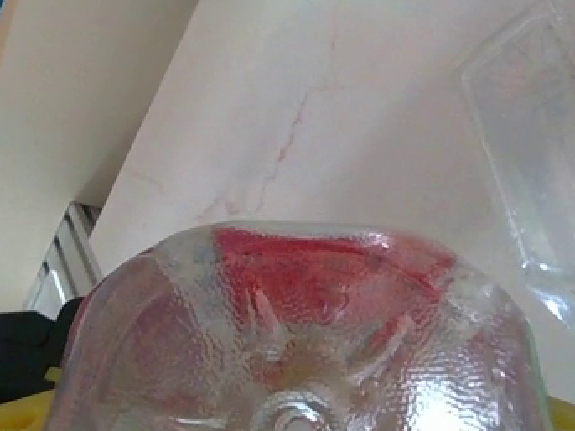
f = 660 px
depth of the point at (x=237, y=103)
Approx. 18.0 inches
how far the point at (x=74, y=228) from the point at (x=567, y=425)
Approx. 23.4 inches
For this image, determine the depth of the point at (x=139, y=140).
Approx. 22.3 inches
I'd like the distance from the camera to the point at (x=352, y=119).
Approx. 14.3 inches
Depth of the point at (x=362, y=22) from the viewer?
Approx. 14.7 inches
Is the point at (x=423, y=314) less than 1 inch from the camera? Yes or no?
No
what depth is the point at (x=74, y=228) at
Approx. 24.6 inches
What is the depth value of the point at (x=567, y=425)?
Approx. 3.2 inches
